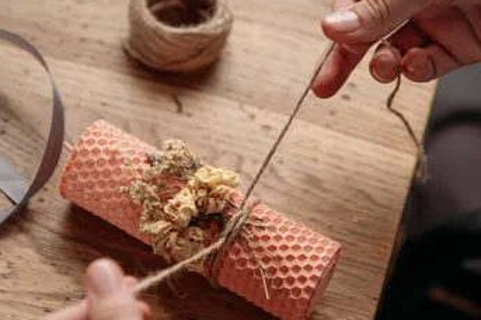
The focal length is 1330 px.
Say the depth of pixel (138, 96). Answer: about 632 mm
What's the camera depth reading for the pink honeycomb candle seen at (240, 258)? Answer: about 558 mm
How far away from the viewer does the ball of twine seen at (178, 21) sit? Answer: about 650 mm
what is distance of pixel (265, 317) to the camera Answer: about 575 mm
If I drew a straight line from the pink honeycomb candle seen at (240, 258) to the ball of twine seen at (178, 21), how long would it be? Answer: about 145 mm
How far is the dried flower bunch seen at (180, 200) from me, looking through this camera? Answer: about 553 mm
